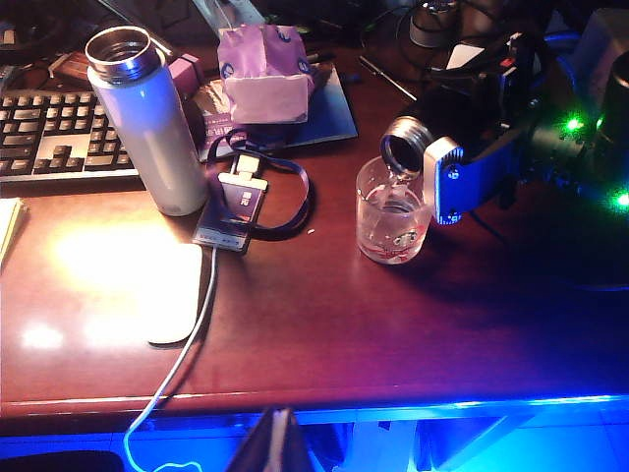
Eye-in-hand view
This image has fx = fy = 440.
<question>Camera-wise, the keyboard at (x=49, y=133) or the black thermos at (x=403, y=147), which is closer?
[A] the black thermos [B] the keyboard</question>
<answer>[A] the black thermos</answer>
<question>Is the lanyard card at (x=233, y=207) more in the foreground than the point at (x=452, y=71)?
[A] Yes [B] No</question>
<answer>[B] No</answer>
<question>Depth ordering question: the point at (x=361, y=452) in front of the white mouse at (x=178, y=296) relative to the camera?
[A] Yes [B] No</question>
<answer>[B] No</answer>
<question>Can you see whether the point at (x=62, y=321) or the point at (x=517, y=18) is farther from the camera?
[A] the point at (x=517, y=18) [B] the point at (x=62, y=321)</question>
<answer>[A] the point at (x=517, y=18)</answer>
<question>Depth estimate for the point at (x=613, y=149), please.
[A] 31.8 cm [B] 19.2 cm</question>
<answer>[A] 31.8 cm</answer>
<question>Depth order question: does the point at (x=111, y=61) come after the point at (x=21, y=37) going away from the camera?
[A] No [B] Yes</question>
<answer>[A] No</answer>
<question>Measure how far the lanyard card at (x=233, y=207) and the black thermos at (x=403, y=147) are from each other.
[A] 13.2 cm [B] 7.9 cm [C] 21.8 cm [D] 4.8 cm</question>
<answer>[C] 21.8 cm</answer>
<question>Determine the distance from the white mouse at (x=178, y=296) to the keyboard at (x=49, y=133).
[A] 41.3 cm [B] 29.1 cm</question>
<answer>[B] 29.1 cm</answer>
